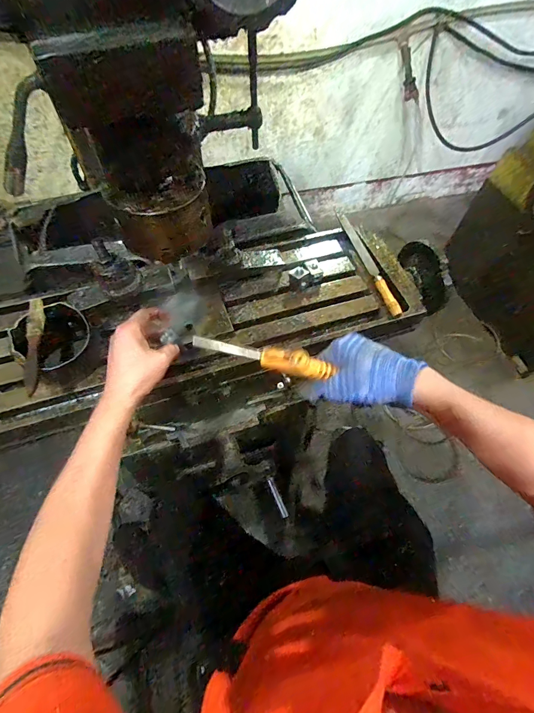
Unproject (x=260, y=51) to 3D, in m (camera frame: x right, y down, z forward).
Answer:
(-0.024, -1.181, 1.353)

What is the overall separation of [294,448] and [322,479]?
82 mm

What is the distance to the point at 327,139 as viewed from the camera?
66.70 inches

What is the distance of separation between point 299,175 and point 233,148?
0.405 meters

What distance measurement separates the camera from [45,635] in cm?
25.1

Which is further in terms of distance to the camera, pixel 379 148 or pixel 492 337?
pixel 379 148

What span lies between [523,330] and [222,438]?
5.155ft

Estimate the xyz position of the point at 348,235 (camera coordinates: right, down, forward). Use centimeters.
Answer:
(16.2, -24.0, 69.0)

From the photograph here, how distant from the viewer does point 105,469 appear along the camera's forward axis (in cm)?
33.6

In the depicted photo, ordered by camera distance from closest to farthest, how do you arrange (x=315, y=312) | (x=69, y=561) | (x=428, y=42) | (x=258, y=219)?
1. (x=69, y=561)
2. (x=315, y=312)
3. (x=258, y=219)
4. (x=428, y=42)

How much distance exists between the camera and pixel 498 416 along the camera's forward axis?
1.084 feet

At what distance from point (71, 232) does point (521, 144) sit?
1589 millimetres

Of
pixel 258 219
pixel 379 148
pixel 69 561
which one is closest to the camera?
pixel 69 561

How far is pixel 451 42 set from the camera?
1.504 m

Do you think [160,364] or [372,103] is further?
[372,103]

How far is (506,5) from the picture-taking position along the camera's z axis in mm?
1409

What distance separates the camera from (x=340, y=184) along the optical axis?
1.979 meters

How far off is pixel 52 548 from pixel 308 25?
175.9cm

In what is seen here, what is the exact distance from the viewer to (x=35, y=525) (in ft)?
0.961

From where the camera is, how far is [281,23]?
50.15 inches

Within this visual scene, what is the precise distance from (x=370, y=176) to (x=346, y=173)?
169mm

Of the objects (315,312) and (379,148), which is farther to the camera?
(379,148)

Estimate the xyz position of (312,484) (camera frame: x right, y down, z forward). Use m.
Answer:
(0.088, 0.247, 0.673)
